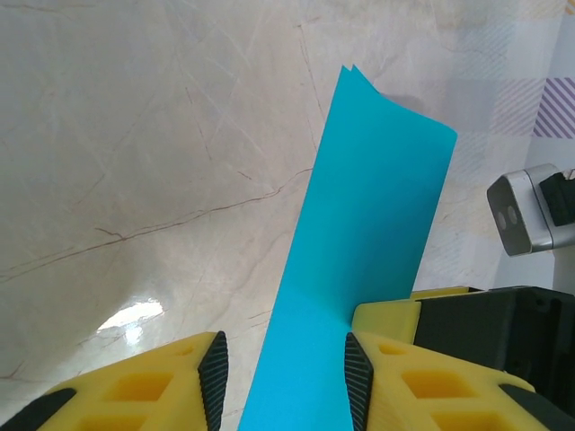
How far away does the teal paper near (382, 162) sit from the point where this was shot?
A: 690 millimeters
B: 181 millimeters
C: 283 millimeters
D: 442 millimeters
B

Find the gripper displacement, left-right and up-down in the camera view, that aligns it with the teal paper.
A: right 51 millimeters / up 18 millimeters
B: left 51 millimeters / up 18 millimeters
A

